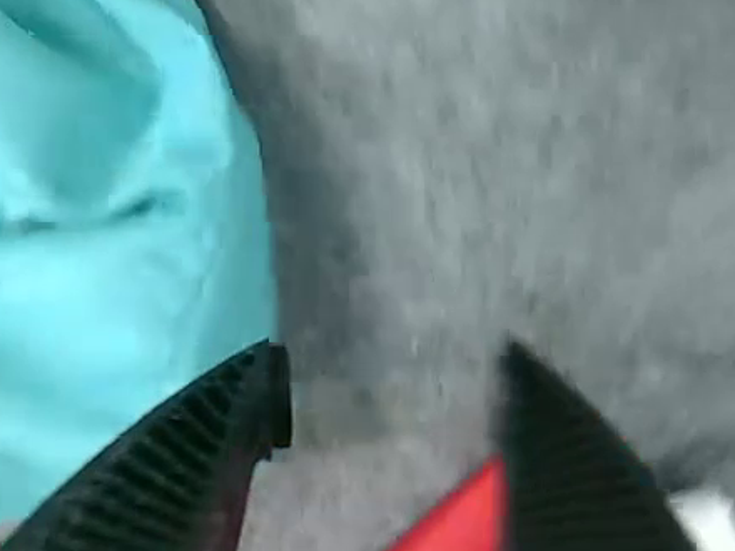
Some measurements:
Could you estimate how far point (x=266, y=354) is from the camera? No need to be exact.
about 130 mm

how far away is point (x=106, y=50) from the camera in this shot
No need to be exact.
about 172 mm

Looking at this photo, what's the depth of point (x=156, y=77)? No need to be exact.
about 176 mm

Checking: how far is point (x=632, y=329) from point (x=106, y=50)? No need to be exact.
about 157 mm

Which is closer to where the photo was taken from, point (x=119, y=254) or point (x=632, y=329)?
point (x=119, y=254)

What's the range from the camera to point (x=700, y=404)? No need to be exact.
about 230 mm

What is the Euclidean distance between point (x=119, y=254) and point (x=266, y=354)? No need to be exact.
about 70 mm

